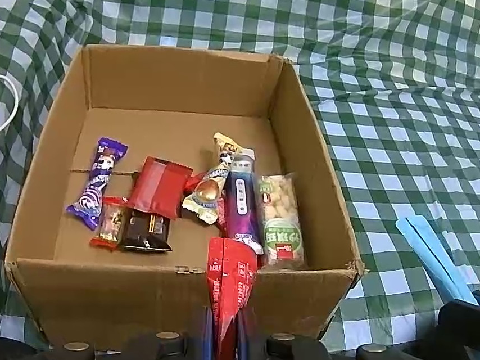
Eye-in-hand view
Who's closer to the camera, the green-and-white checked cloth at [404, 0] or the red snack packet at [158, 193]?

The red snack packet.

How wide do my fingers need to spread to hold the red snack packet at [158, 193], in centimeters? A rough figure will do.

Approx. 5cm.

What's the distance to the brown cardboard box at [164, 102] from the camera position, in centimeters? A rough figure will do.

Approx. 55cm.

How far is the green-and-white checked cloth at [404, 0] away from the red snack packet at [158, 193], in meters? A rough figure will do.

Approx. 0.67m.

